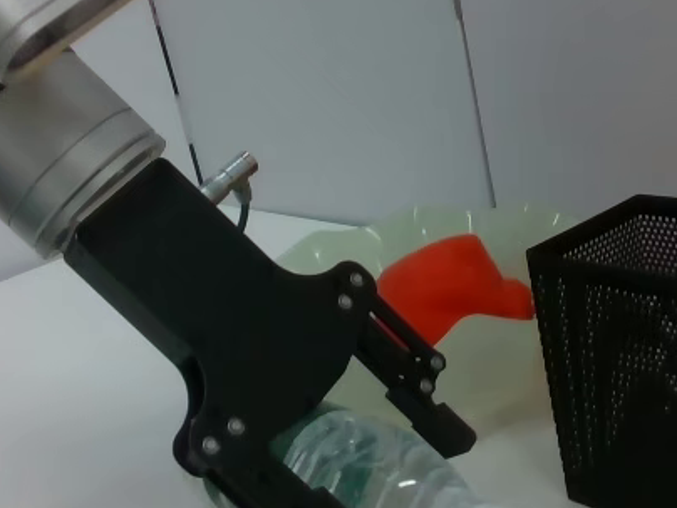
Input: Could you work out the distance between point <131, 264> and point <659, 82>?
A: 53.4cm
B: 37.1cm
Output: B
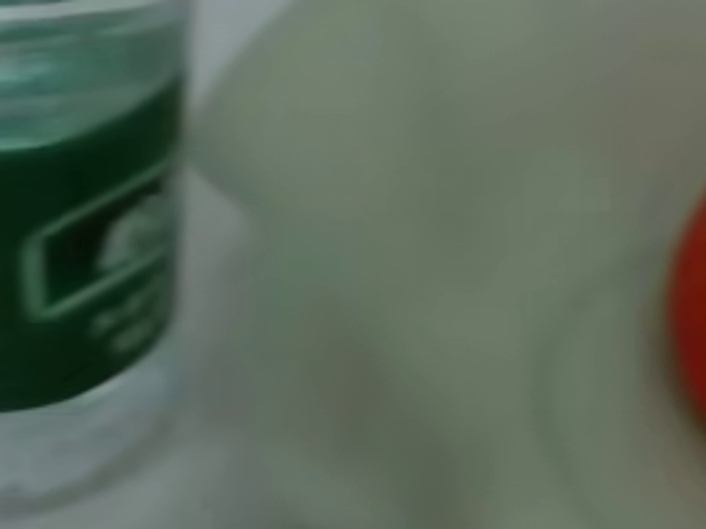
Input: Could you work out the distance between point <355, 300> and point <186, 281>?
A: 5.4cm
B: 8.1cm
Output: A
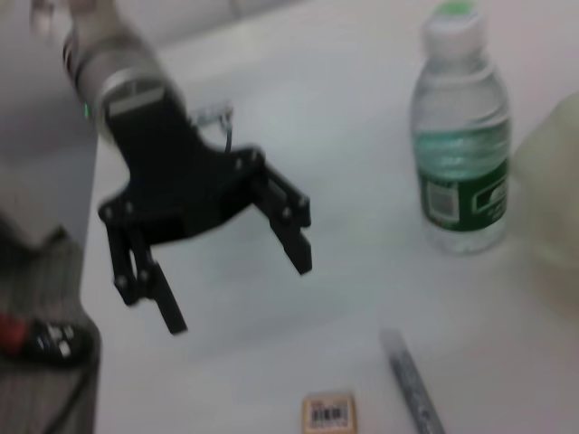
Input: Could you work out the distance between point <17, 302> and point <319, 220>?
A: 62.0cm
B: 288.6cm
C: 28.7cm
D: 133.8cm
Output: D
